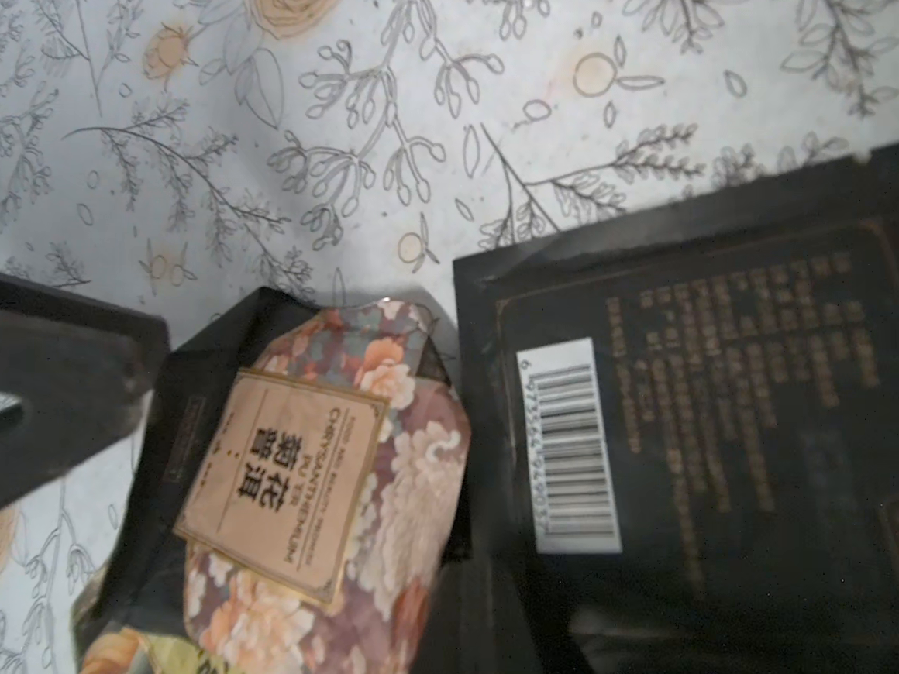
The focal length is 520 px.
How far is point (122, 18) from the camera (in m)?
0.184
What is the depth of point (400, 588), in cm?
9.4
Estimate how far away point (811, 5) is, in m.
0.097
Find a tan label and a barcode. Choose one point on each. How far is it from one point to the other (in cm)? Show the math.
Tan label: at (271, 503), depth ≈ 10.9 cm
Barcode: at (576, 523), depth ≈ 9.5 cm
Difference across the image ≈ 6.1 cm
Depth difference = 10.9 − 9.5 = 1.4 cm
Distance = √(difference across the image² + depth difference²) = √(6.1² + 1.4²) = 6.3 cm
